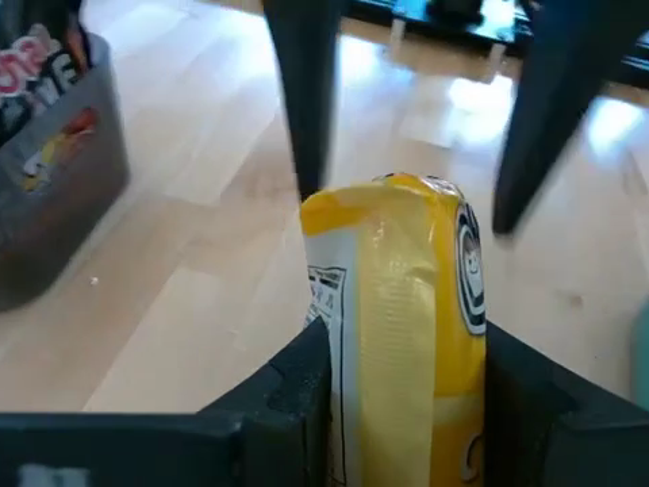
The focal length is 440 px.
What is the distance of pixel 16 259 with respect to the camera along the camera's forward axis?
21.4 centimetres

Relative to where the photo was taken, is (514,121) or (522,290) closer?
(514,121)

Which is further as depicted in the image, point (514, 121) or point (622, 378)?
point (622, 378)

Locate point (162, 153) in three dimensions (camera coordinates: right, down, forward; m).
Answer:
(-0.112, -0.063, 0.313)

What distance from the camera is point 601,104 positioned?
41.0cm

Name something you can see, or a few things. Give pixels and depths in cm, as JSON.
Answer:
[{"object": "yellow noodle packet", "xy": [407, 311], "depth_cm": 7.4}]

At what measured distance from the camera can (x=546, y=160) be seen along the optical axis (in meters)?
0.109

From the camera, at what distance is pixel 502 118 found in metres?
0.379

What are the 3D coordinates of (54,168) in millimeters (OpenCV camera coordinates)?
(-129, -36, 218)

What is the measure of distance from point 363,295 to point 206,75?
0.358m

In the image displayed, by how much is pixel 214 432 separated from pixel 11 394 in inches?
8.52

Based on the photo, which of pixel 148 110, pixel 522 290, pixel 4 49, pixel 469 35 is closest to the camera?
pixel 4 49

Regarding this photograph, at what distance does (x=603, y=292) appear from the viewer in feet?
0.859

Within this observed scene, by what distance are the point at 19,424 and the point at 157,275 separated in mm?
221

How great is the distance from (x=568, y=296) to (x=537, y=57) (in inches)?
7.29

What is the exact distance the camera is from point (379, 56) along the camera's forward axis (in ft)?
1.415

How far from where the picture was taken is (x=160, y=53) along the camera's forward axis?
399 millimetres

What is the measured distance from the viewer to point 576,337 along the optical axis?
23.9cm
